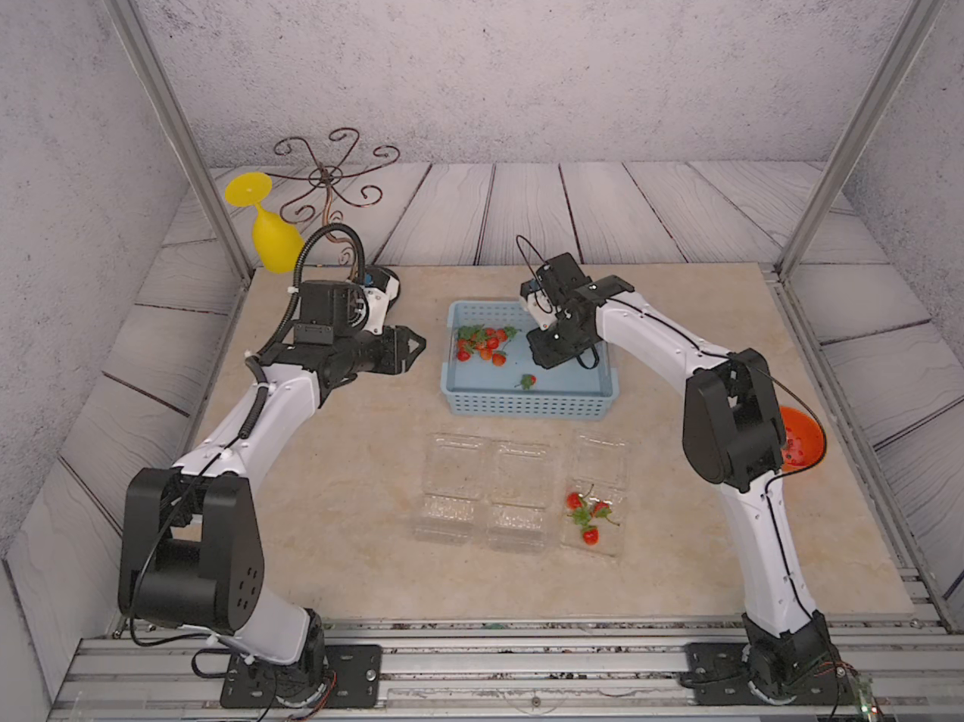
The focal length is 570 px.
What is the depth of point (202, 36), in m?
0.896
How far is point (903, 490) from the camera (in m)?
0.932
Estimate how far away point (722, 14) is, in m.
0.879
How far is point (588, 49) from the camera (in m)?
0.920
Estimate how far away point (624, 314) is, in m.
0.716
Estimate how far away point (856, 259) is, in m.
1.044
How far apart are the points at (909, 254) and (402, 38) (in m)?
0.883
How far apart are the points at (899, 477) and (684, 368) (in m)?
0.609
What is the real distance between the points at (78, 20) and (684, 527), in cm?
112.5
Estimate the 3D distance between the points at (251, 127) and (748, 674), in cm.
113.6
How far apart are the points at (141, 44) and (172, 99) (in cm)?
9.7
